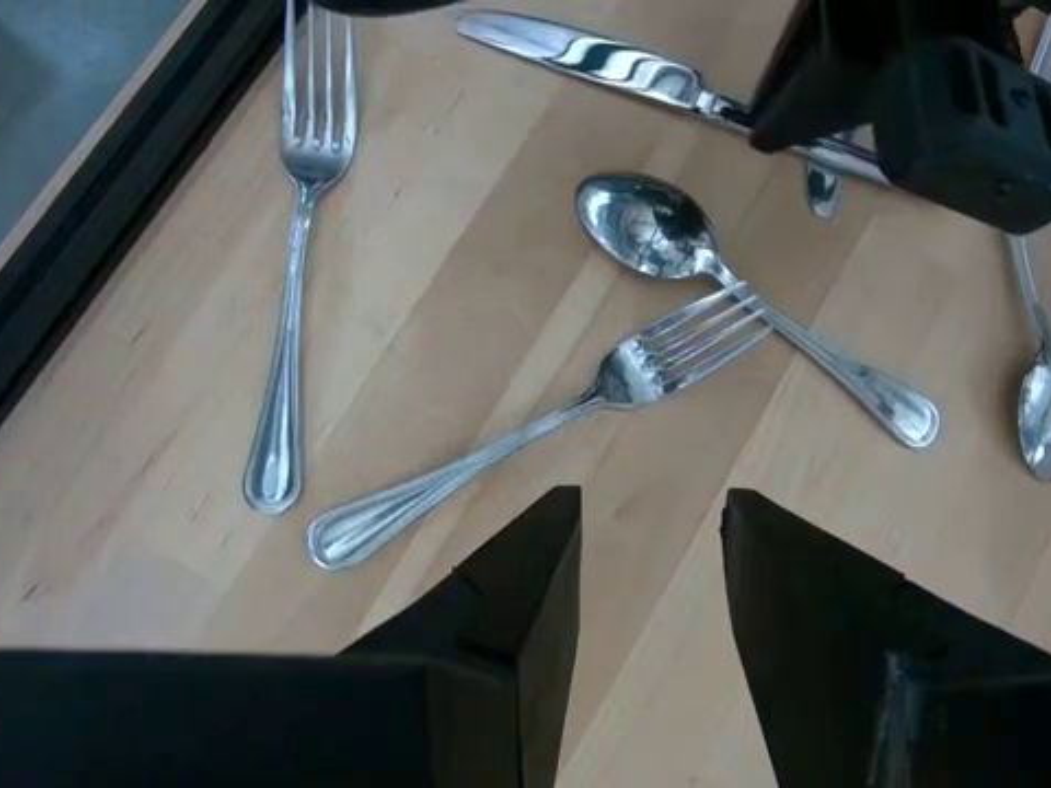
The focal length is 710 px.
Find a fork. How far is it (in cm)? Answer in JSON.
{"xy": [682, 349], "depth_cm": 28.8}
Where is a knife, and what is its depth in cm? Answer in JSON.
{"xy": [570, 51], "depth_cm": 29.3}
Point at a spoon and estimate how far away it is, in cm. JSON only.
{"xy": [642, 219], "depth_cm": 28.7}
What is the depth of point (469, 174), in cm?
28.3
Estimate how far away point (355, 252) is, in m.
0.274
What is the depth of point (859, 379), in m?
0.297
